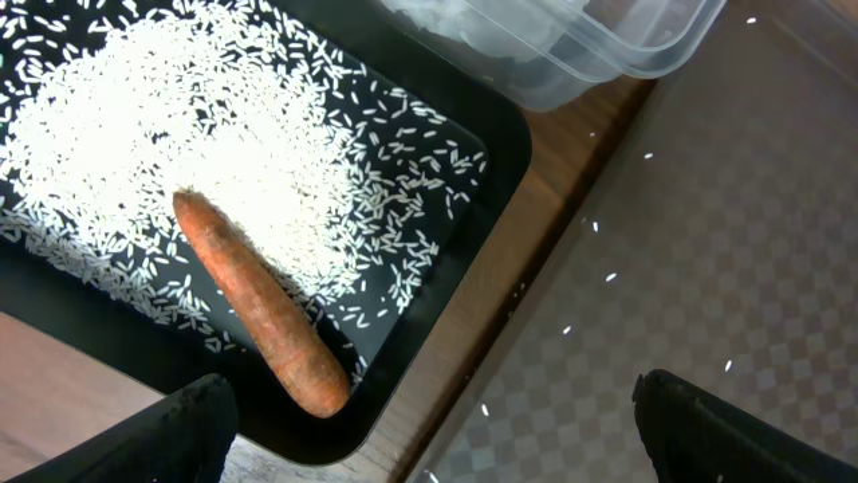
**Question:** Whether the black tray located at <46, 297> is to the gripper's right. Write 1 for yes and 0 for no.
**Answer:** 0

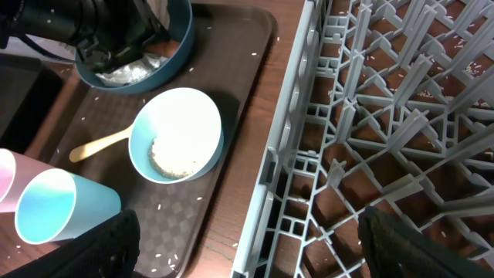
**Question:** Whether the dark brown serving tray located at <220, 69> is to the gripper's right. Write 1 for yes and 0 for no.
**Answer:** 0

